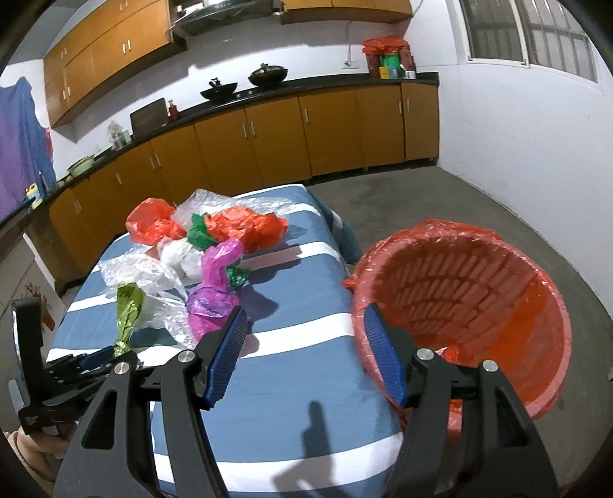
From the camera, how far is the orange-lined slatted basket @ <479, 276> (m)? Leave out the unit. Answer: 0.30
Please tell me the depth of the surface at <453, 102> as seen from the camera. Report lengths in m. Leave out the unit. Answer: 1.30
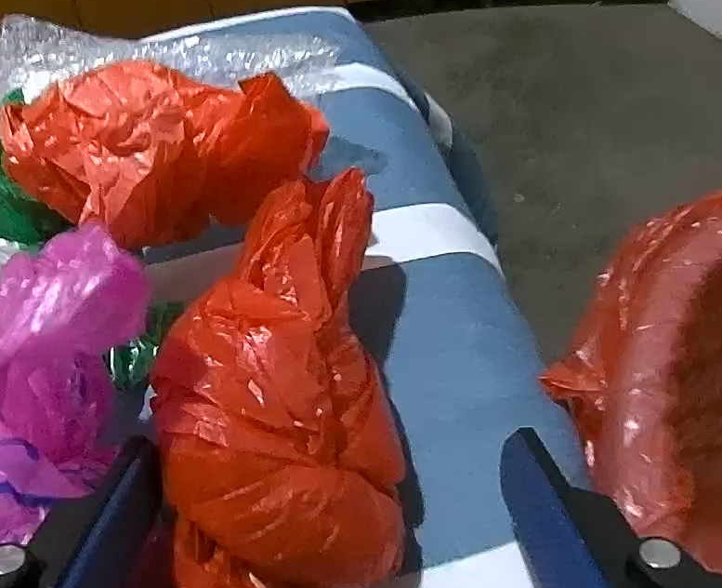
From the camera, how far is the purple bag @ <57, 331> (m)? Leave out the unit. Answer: 0.10
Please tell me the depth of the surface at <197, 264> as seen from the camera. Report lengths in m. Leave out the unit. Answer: 0.21
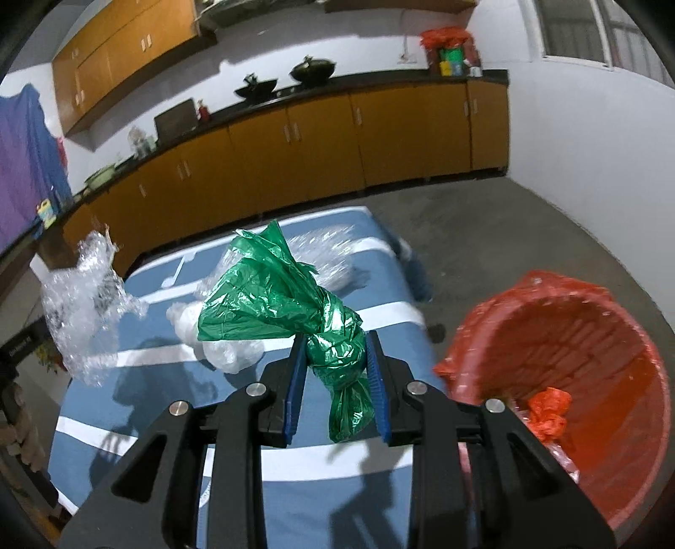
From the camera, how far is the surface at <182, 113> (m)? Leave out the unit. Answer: 1.55
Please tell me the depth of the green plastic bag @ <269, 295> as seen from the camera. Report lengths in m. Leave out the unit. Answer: 0.11
